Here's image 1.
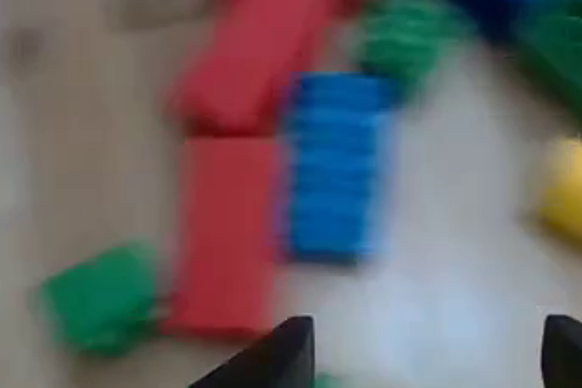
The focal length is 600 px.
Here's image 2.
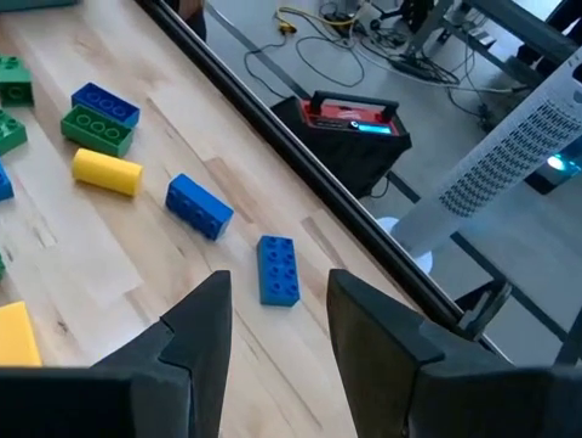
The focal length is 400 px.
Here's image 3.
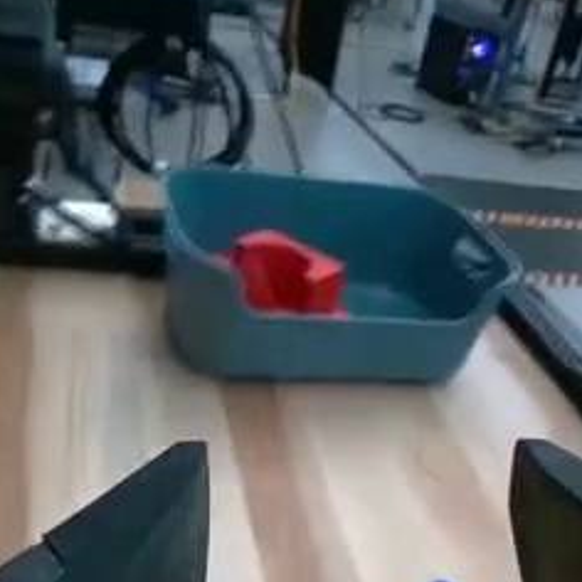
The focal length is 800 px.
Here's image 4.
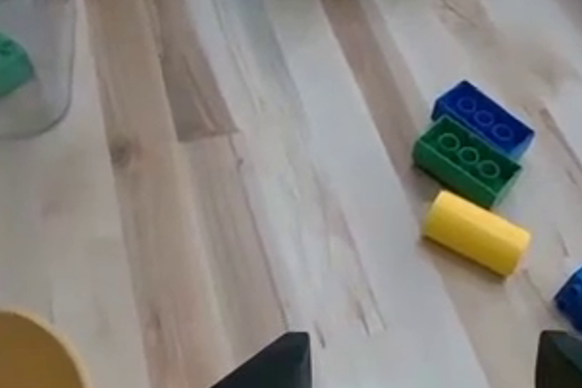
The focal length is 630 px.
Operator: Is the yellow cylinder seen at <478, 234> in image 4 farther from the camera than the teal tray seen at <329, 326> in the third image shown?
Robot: no
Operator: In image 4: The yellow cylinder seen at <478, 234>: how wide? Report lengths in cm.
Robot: 3.2 cm
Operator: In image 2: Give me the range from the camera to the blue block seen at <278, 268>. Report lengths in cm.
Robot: 36.4 cm
